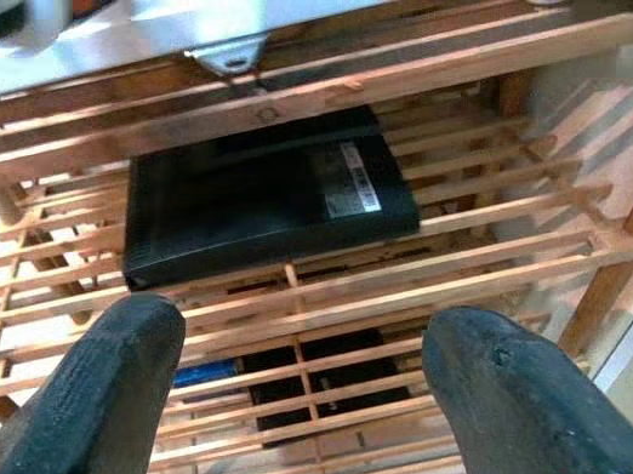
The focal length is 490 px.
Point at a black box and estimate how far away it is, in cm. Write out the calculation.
Pixel: (308, 187)
Endpoints: (126, 224), (396, 168)
Apparent span = sqrt((396 - 126)^2 + (224 - 168)^2) = 276 px
Actual span: about 25.4 cm
Distance from the camera = focal length * actual span / apparent span = 490 * 25.4 / 276 = 45.1 cm
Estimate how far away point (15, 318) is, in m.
0.45
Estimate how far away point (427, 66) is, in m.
0.26
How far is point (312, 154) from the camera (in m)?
0.47
